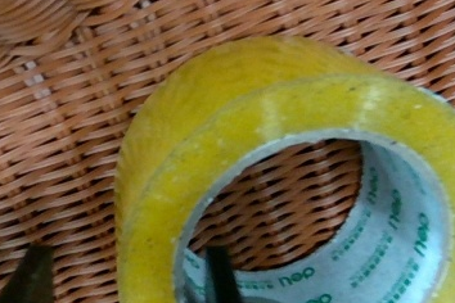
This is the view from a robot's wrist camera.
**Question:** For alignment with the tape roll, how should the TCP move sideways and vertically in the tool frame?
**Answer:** Right by 9.1 cm / up by 0.3 cm

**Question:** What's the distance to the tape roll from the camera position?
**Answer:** 16.0 cm

